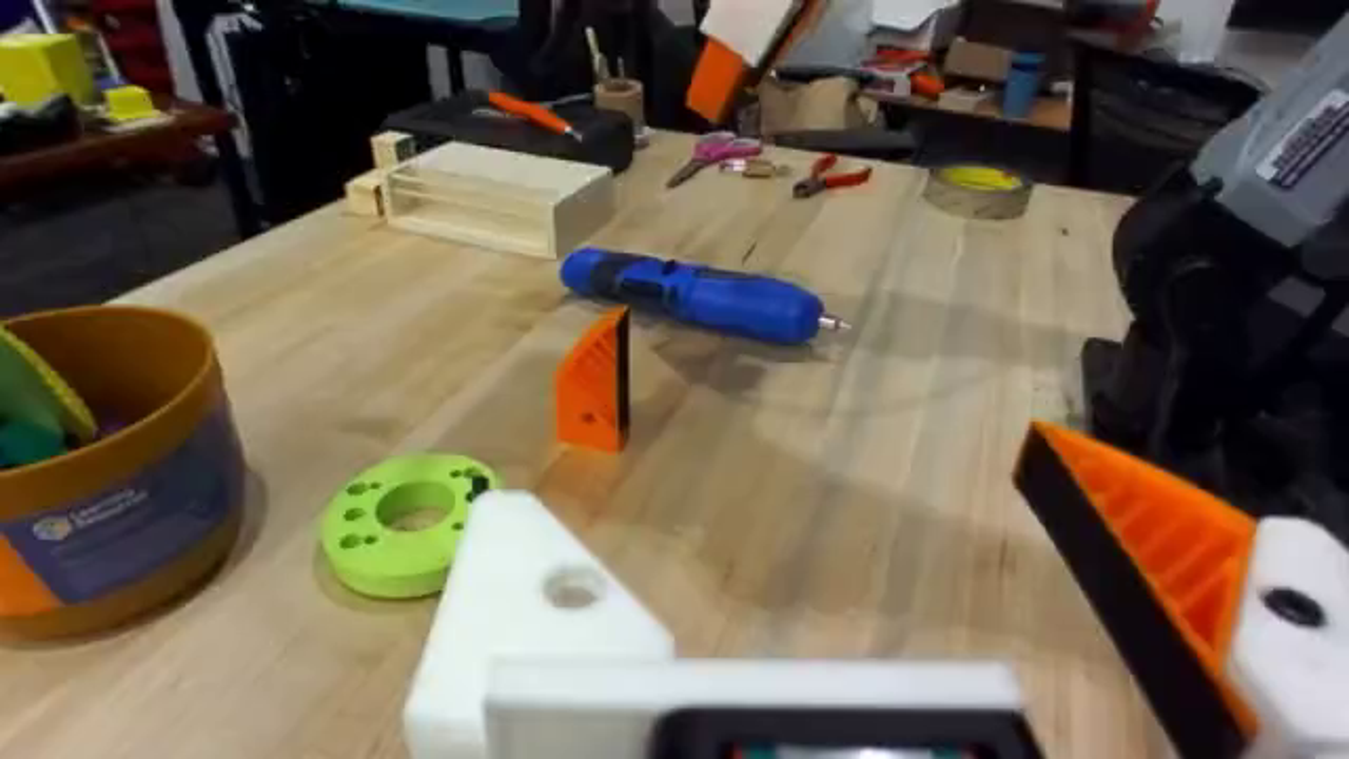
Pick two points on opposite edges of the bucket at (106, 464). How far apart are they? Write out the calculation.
Physical size ≈ 15.3 cm
Edge pixels: (124, 306), (124, 623)
Apparent size = 623 - 306 = 317 px
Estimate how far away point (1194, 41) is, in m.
2.106
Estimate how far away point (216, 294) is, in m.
0.603
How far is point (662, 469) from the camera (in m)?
0.438
